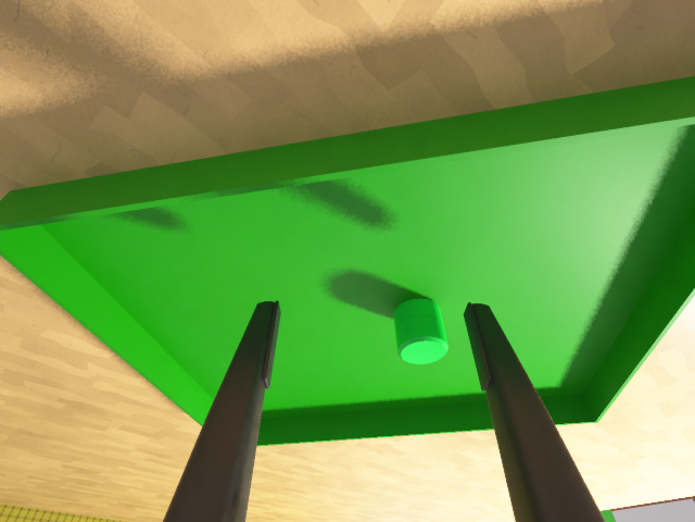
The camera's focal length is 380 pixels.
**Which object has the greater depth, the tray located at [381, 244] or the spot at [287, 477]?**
The spot at [287, 477]

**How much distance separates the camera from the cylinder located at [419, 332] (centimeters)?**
17.0 cm

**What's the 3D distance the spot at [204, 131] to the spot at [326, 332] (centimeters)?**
11.9 cm

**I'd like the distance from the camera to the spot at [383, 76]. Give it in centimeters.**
11.3 cm

